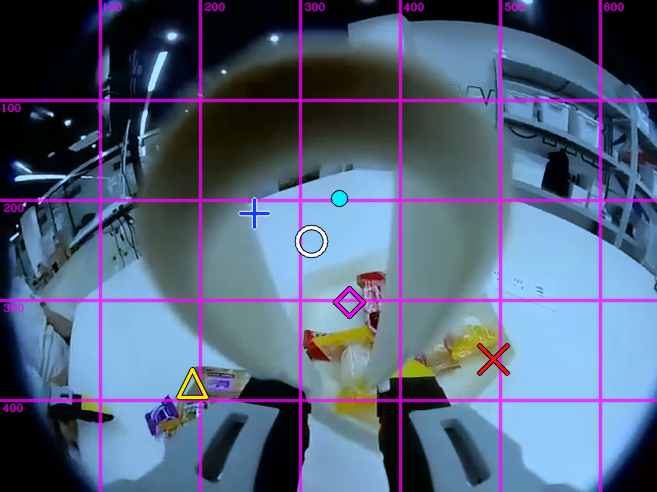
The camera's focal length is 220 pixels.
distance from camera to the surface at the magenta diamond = 9.1 inches
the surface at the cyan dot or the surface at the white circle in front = the surface at the white circle
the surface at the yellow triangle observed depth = 5.6 inches
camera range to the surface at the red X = 5.8 inches
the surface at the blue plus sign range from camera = 19.6 inches
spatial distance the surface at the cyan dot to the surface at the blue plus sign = 8.8 inches
